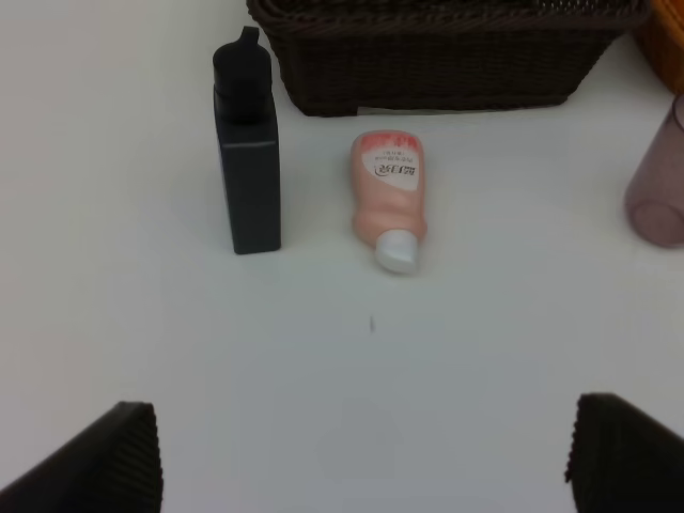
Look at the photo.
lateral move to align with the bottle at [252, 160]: Left: 5.7 cm
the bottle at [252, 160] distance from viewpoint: 37.6 cm
